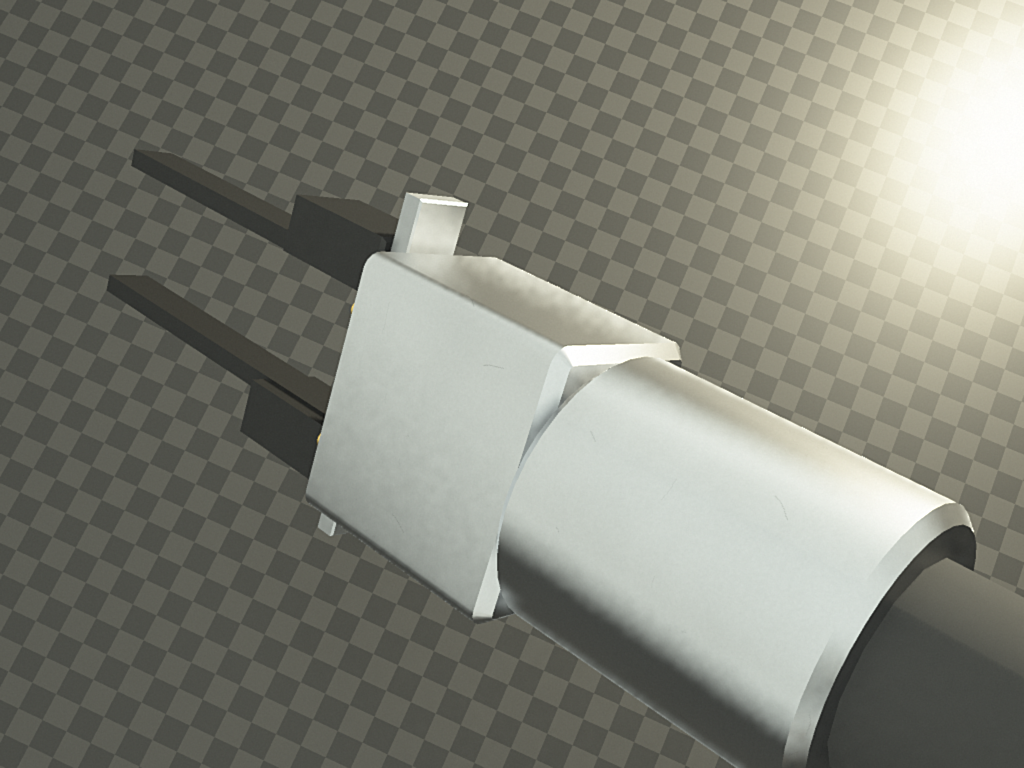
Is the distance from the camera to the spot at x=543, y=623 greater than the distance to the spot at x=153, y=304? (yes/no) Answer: no
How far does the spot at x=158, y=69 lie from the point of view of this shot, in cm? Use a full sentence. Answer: The spot at x=158, y=69 appears at a camera distance of 64.5 cm.
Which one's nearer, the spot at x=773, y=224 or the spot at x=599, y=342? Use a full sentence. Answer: The spot at x=773, y=224 and the spot at x=599, y=342 differ in depth, and the closer of them is the spot at x=599, y=342.
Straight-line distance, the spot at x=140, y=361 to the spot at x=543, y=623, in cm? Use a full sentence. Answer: The distance separating the spot at x=140, y=361 and the spot at x=543, y=623 is roughly 39.6 cm.
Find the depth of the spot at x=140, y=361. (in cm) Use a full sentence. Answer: Along the camera's viewing axis, the spot at x=140, y=361 is 60.1 cm out.
